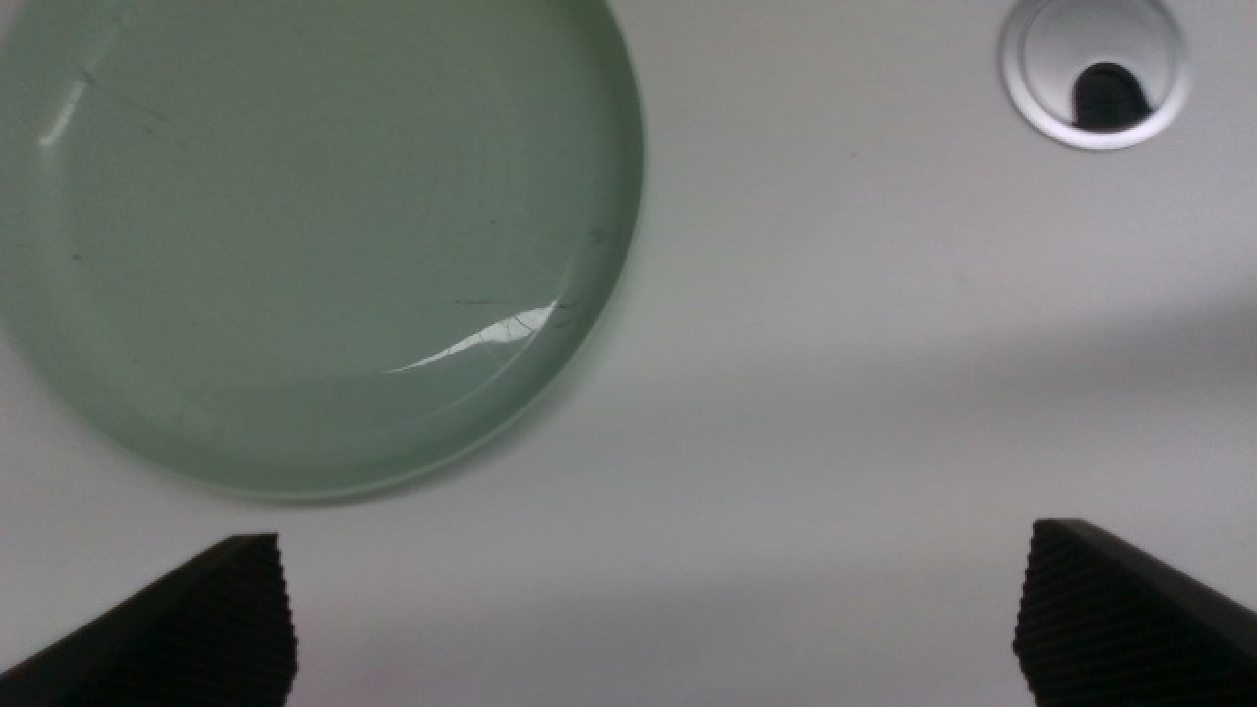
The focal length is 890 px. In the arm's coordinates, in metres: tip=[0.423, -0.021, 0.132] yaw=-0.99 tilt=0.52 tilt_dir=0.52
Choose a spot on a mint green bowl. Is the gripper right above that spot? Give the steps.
Mint green bowl: at (321, 179)
Spot straight below the gripper: (633, 551)
Error right in the image: about -0.092 m
Error up in the image: about 0.108 m
Image right, in the arm's axes = (cos(yaw), sin(yaw)) = (cos(-0.99), sin(-0.99)) = (0.549, -0.836)
Image up, in the arm's axes = (-sin(yaw), cos(yaw)) = (0.836, 0.549)
Move = error right * image right + error up * image up = -0.092 * (0.549, -0.836) + 0.108 * (0.836, 0.549) = (0.040, 0.136) m
New position = tip + move = (0.423, -0.021) + (0.040, 0.136) = (0.463, 0.115) m
Distance to move = sqrt(0.040^2 + 0.136^2) = 0.142 m
Lined up (within 0.02 m)? 0.142 >= 0.02, so no
